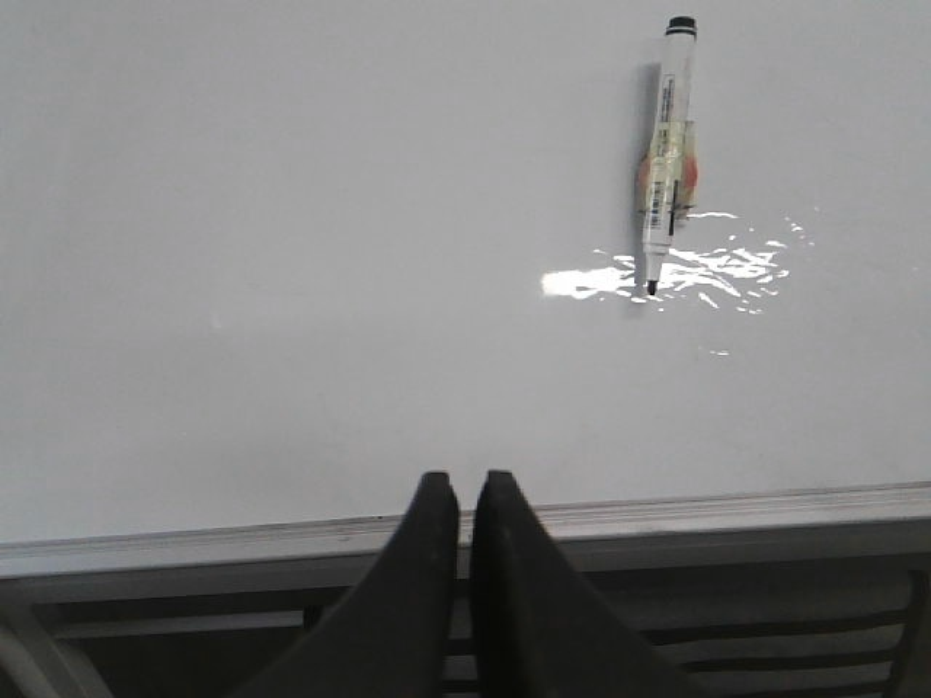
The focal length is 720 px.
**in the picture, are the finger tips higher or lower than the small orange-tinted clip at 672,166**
In the picture, the finger tips appear lower than the small orange-tinted clip at 672,166.

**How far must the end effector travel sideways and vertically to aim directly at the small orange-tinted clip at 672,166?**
It needs 0.106 meters right and 0.018 meters up.

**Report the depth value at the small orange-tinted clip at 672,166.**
Close to 0.355 meters.

